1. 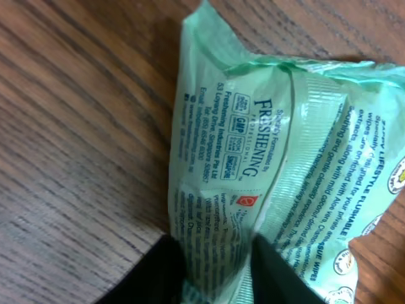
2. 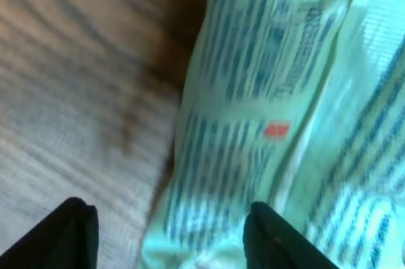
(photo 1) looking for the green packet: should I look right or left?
right

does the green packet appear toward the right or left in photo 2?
right

